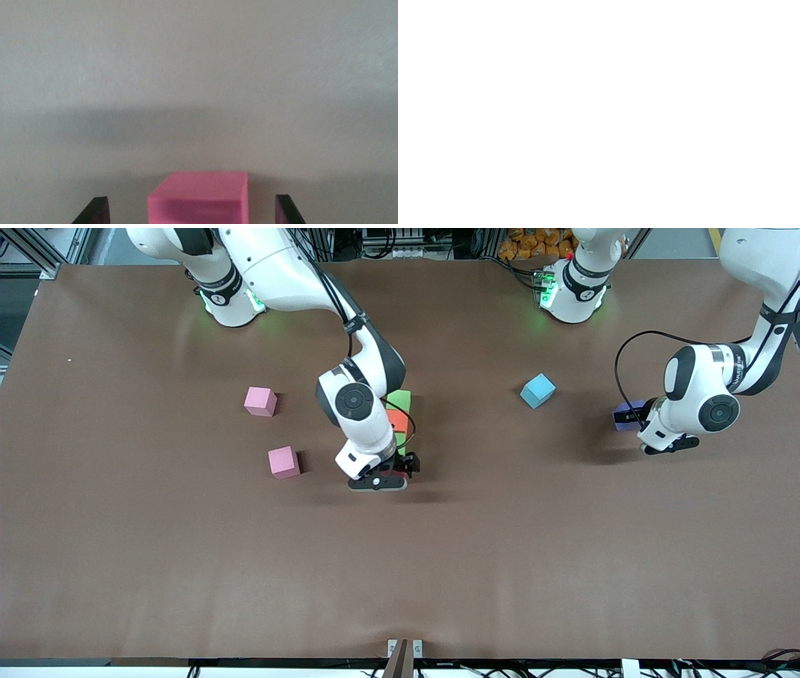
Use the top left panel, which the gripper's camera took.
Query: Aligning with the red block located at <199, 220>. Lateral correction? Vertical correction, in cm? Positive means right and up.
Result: (0.4, -1.3)
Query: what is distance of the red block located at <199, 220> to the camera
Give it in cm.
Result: 16.6
